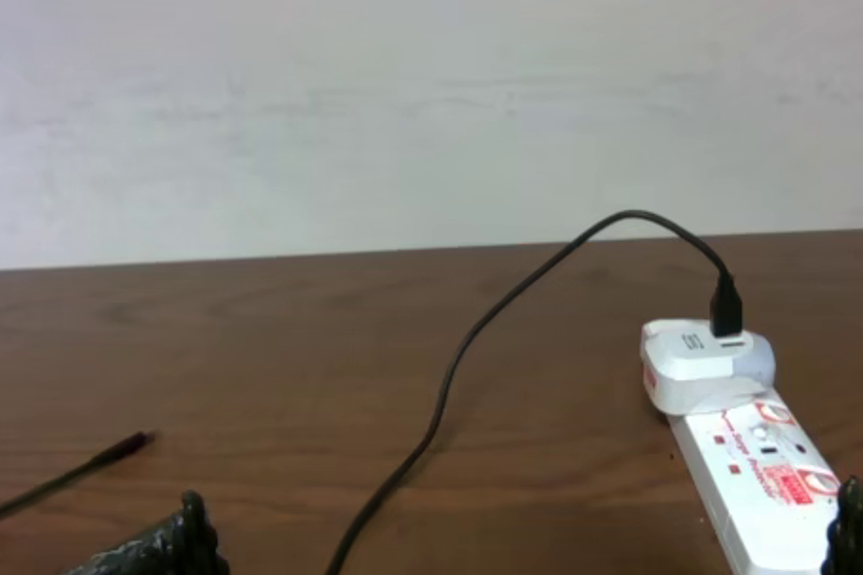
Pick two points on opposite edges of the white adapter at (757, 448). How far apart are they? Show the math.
Real size ≈ 6.6 cm
Edge pixels: (693, 478), (801, 428)
Size in the image = √((801 − 693)² + (478 − 428)²) = 119 px
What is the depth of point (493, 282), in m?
0.55
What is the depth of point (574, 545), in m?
0.30
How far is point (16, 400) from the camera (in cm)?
42.8
